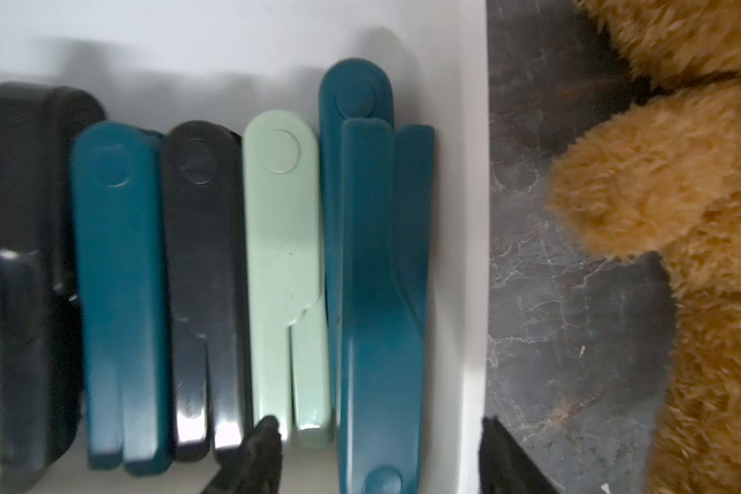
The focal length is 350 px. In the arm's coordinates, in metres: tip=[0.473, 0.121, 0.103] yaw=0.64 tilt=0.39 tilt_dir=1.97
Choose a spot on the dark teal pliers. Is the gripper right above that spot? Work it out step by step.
Dark teal pliers: pixel (379, 301)
Where the gripper would land: (379, 378)
Gap right in the image ≈ 0.000 m
Gap up in the image ≈ 0.026 m
Image right, in the arm's axes = (cos(yaw), sin(yaw)) = (cos(0.64), sin(0.64)) = (0.802, 0.597)
Image up, in the arm's axes = (-sin(yaw), cos(yaw)) = (-0.597, 0.802)
Move = gap right × image right + gap up × image up = 0.000 × (0.802, 0.597) + 0.026 × (-0.597, 0.802) = (-0.016, 0.021) m
Target = tip + move = (0.473, 0.121) + (-0.016, 0.021) = (0.457, 0.142) m
Length of the move = √((-0.016)² + 0.021²) = 0.026 m
Lined up (within 0.02 m)? 0.026 ≥ 0.02, so no
